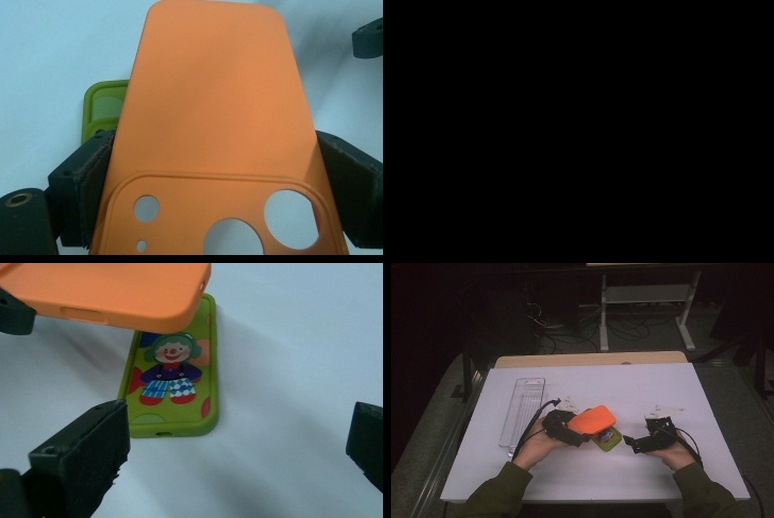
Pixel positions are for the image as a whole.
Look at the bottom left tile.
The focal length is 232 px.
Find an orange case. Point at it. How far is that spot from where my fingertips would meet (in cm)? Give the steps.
Where the fingertips would meet: pixel (233, 403), depth ≈ 11.2 cm
Orange case: pixel (103, 287), depth ≈ 12.7 cm
Ahead = object depth - fingertip depth = 12.7 - 11.2 = 1.5 cm
Right of the fingertips ≈ -7.0 cm
Down from the fingertips ≈ -6.3 cm
Distance = sqrt(ahead^2 + right^2 + down^2) = sqrt(1.5^2 + (-7.0)^2 + (-6.3)^2) = 9.5 cm
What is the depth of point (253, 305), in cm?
24.0
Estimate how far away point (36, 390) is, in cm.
20.0
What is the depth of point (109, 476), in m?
0.072
